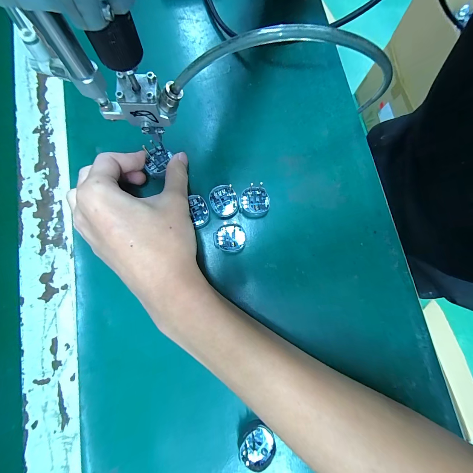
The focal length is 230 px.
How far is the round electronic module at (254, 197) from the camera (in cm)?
21.1
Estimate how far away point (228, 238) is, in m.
0.200
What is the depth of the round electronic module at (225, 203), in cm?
20.7
